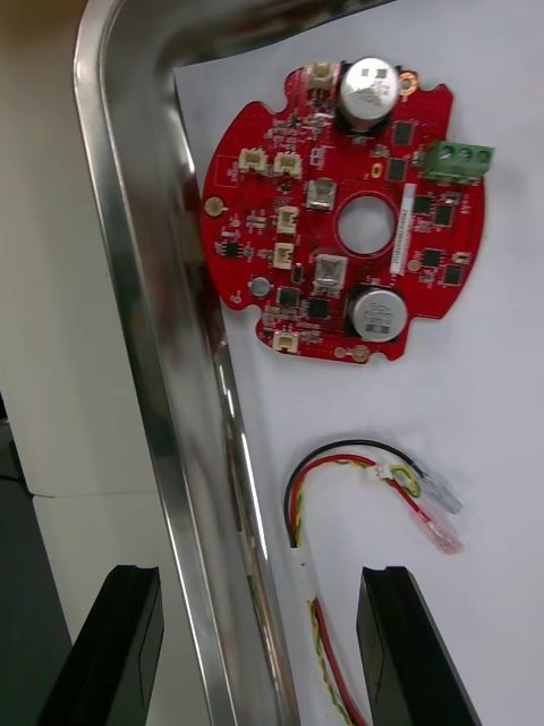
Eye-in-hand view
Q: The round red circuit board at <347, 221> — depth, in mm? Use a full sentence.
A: The depth of the round red circuit board at <347, 221> is 147 mm.
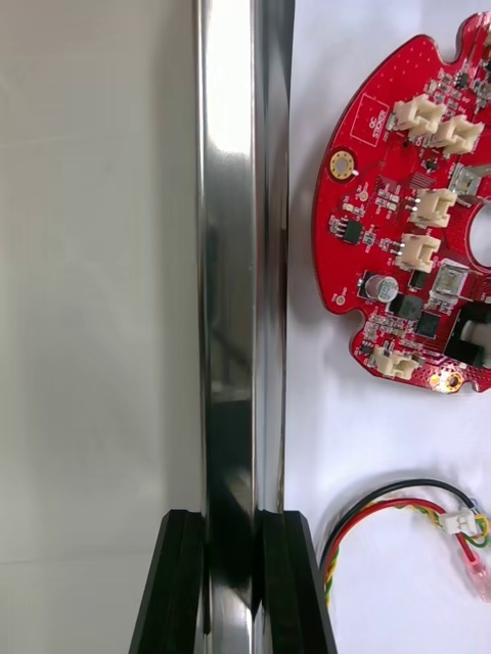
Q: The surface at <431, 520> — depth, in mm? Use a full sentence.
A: The depth of the surface at <431, 520> is 145 mm.
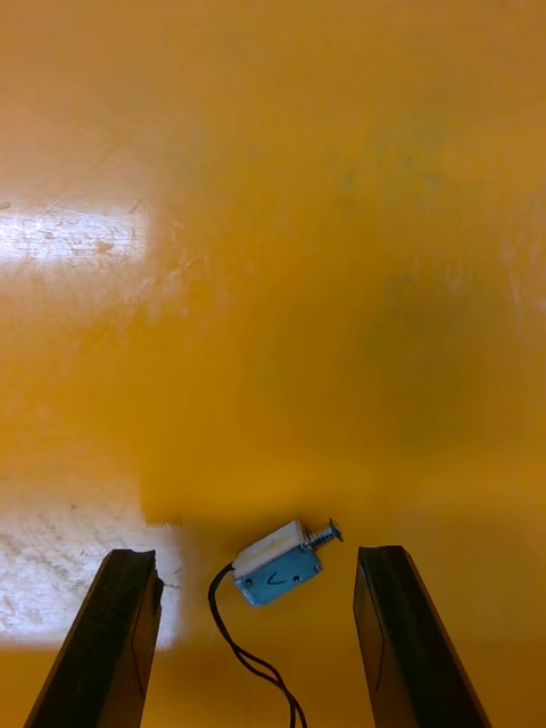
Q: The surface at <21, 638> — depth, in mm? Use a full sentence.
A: The depth of the surface at <21, 638> is 120 mm.
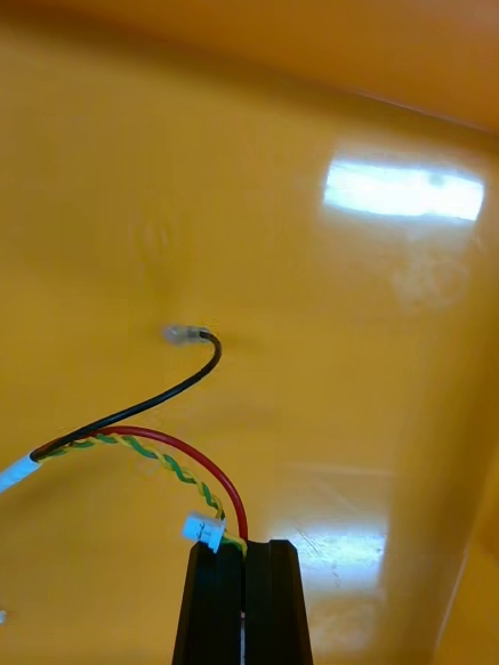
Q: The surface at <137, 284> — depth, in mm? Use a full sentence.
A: The depth of the surface at <137, 284> is 148 mm.
